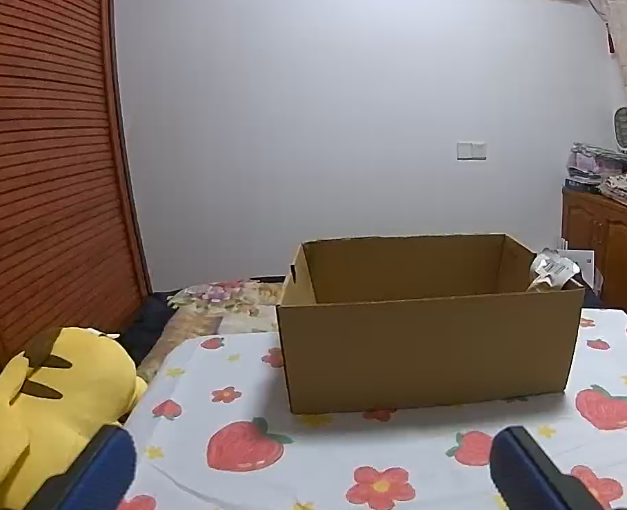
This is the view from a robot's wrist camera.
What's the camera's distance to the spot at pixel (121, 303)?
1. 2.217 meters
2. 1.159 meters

2. 1.159 meters

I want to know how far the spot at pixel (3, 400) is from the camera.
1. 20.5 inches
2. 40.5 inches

1. 20.5 inches

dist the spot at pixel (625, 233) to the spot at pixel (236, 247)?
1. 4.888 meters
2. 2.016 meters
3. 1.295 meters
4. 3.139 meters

2. 2.016 meters

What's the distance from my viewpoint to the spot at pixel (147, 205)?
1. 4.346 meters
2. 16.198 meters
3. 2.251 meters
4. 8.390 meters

3. 2.251 meters

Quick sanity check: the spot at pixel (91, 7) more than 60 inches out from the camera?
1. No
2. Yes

1. No

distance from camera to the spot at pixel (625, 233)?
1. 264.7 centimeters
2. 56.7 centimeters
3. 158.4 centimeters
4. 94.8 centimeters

3. 158.4 centimeters

